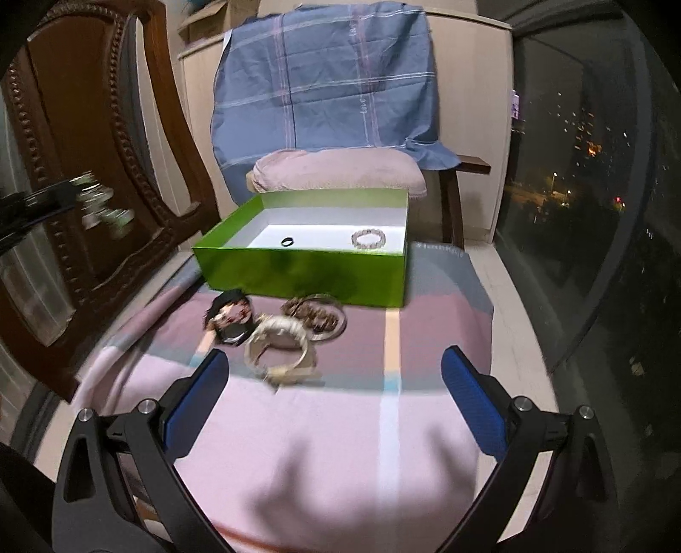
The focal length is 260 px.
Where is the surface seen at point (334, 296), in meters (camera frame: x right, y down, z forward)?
(-0.002, 0.023, 0.297)

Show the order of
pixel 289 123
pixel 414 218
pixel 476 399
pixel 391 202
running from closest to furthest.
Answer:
pixel 476 399, pixel 391 202, pixel 289 123, pixel 414 218

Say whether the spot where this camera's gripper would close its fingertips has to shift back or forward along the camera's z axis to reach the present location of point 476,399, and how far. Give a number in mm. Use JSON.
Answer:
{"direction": "back", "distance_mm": 53}

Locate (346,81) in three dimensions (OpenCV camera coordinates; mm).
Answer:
(39, -766, 823)

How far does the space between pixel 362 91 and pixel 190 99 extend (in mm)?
900

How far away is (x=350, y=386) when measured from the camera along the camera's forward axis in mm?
218

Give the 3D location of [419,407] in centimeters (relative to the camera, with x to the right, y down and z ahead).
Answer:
(6.9, 10.9, 19.1)

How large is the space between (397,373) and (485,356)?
0.110 m

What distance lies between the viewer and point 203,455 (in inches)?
6.43

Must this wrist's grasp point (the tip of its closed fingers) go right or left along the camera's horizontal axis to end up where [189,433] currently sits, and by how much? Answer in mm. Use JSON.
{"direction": "left", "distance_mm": 52}

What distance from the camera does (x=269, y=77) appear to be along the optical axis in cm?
82.8

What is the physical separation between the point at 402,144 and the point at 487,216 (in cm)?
55.2

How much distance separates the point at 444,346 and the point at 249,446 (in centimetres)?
20.0

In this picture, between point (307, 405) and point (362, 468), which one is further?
point (307, 405)

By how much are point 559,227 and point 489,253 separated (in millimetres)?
473

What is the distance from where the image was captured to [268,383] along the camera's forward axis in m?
0.226

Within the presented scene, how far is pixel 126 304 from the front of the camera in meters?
0.261

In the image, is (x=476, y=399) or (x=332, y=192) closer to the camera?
(x=476, y=399)

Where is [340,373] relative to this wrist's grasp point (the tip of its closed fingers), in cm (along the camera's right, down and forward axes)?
(0.3, 5.3, 10.1)

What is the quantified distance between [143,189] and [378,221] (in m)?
0.376

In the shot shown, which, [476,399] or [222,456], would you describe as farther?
[222,456]

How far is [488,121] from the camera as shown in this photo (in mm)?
819

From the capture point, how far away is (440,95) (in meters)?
0.808

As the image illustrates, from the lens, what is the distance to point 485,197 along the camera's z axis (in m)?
1.037

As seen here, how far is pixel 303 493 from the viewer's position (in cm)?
14.2

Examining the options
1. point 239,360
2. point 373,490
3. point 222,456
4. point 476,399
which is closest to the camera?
point 476,399

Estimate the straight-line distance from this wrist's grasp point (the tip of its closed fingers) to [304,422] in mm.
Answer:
109
